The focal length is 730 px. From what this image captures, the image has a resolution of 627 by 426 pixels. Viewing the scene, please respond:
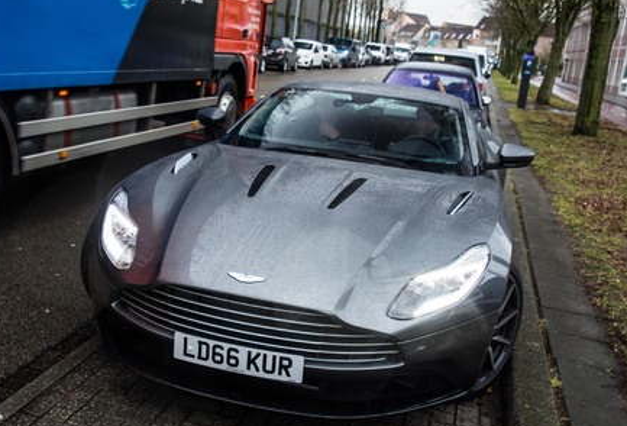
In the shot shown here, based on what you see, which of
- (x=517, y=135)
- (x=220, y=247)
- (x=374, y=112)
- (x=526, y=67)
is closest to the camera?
(x=220, y=247)

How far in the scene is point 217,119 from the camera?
502 centimetres

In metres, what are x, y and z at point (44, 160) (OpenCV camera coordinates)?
(-2.10, -0.41, 5.64)

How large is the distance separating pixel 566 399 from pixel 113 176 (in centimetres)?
550

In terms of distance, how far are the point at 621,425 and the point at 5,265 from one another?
3737 millimetres

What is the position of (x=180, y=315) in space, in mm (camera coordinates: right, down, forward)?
(-534, 409, 2900)

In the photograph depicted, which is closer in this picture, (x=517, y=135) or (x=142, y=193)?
(x=142, y=193)

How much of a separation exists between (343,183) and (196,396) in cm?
136

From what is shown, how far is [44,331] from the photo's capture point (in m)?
3.81

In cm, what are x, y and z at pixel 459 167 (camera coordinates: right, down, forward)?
(83, -26, 425)

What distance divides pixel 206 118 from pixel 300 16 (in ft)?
183

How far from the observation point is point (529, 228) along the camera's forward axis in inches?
283

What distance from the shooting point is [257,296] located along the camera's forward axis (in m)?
2.82

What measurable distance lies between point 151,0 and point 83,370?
4.44m

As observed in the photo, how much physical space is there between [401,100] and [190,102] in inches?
165

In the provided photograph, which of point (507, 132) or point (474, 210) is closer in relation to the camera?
point (474, 210)

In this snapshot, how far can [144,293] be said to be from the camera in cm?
298

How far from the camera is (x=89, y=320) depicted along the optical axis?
3990 millimetres

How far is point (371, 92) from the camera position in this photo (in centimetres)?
487

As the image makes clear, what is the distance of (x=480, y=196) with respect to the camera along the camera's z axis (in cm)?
379

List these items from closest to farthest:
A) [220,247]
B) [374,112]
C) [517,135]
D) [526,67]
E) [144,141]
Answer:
[220,247], [374,112], [144,141], [517,135], [526,67]

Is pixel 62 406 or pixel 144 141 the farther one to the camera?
pixel 144 141

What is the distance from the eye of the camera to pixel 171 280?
292cm
